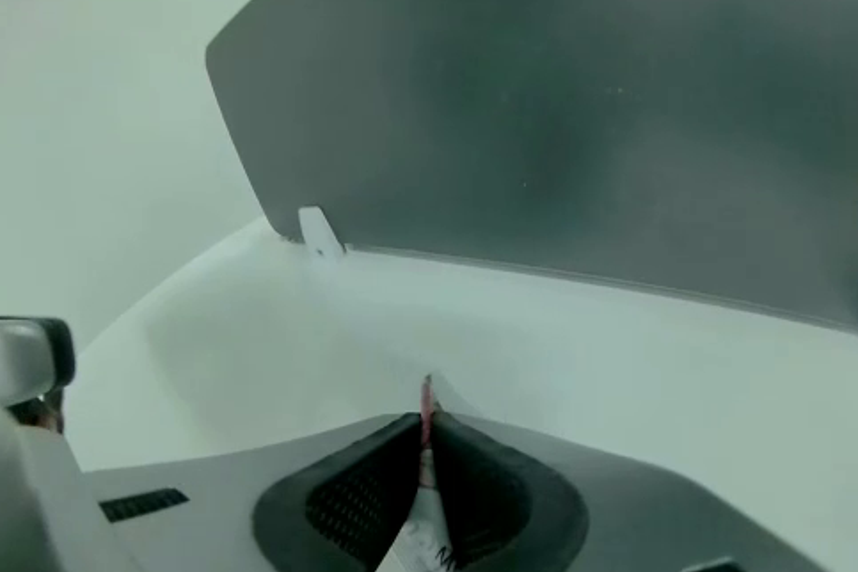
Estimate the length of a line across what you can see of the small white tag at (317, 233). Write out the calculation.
True span ≈ 5.9 cm
Opposite edges: (302, 208), (331, 257)
Span in the image = √((331 - 302)² + (257 - 208)²) = 57 px
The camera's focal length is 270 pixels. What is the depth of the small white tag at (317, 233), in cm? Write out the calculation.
Distance = focal length × true span / span in the image = 270 × 5.9 / 57 = 27.9 cm
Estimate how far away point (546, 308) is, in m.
0.174
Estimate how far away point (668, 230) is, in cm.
12.7
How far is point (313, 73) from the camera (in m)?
0.158
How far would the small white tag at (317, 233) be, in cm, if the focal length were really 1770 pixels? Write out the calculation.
Distance = focal length × true span / span in the image = 1770 × 5.9 / 57 = 183.2 cm
